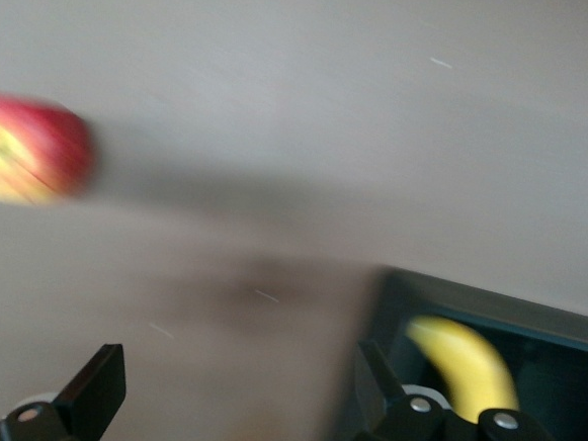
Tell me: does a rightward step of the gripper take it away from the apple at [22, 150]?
Yep.
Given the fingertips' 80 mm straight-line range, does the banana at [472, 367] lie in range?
Nope.
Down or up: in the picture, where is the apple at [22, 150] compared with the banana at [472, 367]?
Up.
